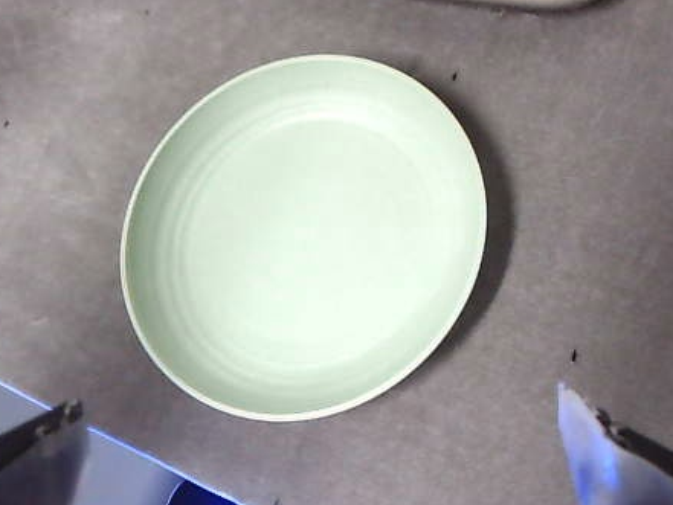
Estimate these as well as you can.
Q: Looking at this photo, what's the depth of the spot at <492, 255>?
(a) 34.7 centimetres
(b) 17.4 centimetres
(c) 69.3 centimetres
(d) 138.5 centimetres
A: (a) 34.7 centimetres
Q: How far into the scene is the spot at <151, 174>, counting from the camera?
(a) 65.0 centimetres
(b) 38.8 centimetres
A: (b) 38.8 centimetres
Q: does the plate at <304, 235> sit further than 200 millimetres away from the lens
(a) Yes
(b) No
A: (a) Yes
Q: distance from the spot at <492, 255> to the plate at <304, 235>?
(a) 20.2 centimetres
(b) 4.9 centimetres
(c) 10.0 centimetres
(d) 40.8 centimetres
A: (c) 10.0 centimetres
